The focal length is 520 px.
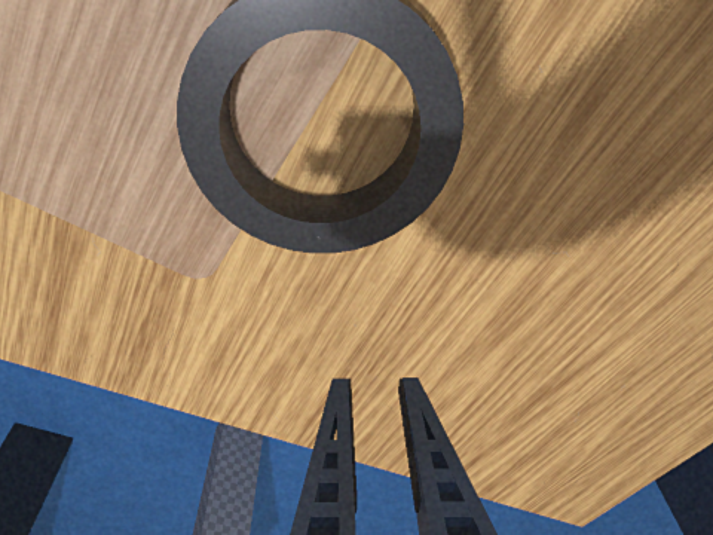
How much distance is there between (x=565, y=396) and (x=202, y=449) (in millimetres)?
1792

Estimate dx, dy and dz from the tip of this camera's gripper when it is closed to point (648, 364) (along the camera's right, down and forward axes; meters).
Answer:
(0.166, 0.031, 0.201)

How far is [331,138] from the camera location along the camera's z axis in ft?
0.737

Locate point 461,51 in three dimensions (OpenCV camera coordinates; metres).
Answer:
(0.040, -0.084, 0.205)

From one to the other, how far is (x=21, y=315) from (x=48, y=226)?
6.8cm

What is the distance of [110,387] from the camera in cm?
31.7

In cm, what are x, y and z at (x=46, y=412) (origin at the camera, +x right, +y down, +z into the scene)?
(-107.0, 50.0, 173.1)

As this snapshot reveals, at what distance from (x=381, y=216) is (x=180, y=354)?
15.9 centimetres

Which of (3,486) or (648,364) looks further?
(3,486)

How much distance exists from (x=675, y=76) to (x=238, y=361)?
25.4 centimetres

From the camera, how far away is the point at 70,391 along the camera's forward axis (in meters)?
1.669

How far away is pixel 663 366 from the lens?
316mm

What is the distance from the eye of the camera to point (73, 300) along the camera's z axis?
0.274 meters

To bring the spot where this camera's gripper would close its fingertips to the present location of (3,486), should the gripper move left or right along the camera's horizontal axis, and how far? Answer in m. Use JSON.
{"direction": "left", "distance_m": 1.135}

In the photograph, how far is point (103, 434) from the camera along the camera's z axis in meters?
1.811

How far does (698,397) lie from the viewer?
13.15 inches

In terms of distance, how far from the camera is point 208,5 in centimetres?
18.9

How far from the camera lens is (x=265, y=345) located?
0.298 m

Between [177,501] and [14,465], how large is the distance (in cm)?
66.0

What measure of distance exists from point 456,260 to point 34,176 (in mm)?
203

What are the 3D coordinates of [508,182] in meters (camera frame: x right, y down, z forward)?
(0.068, -0.039, 0.240)
